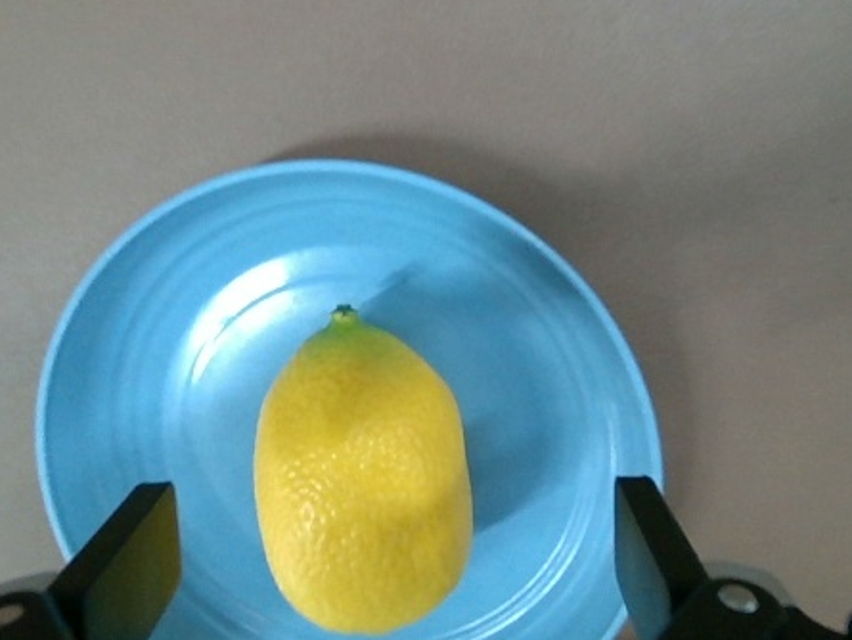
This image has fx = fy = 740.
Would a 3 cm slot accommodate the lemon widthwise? no
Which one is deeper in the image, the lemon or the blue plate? the blue plate
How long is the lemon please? 8.1 cm
